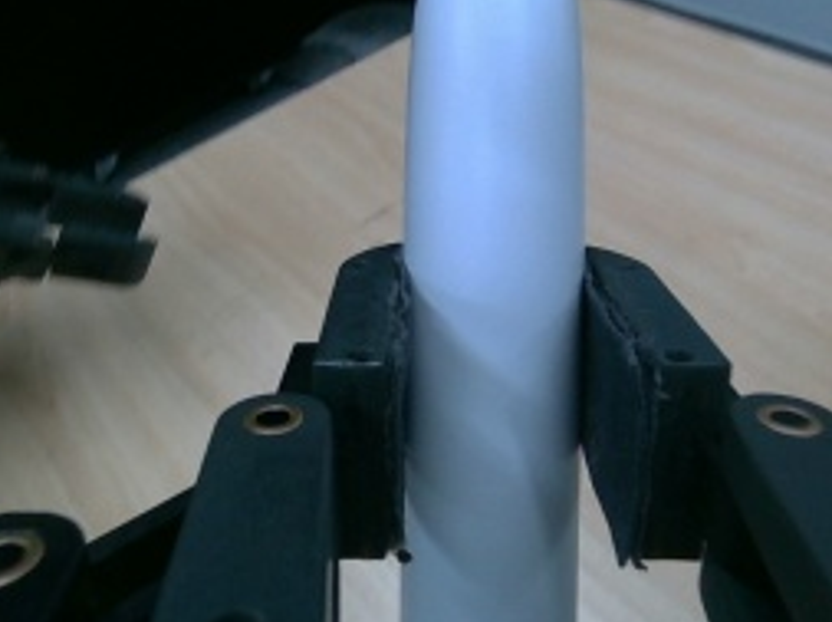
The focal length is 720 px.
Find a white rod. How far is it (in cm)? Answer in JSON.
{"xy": [494, 208], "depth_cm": 8.7}
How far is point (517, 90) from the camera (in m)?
0.09
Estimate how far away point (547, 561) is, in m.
0.09
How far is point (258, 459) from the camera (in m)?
0.06
